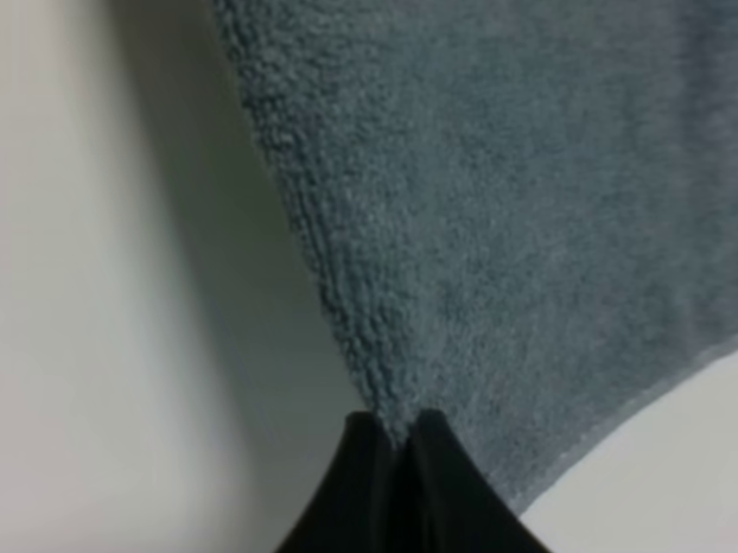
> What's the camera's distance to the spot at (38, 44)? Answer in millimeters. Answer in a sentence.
It's 172 mm away.
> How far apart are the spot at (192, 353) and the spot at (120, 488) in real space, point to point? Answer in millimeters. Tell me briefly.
Roughly 42 mm.
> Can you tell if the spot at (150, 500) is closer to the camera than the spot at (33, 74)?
no
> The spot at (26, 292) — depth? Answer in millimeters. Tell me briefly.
Somewhere near 181 mm.
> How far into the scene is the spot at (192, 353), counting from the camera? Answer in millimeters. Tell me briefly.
About 196 mm from the camera.
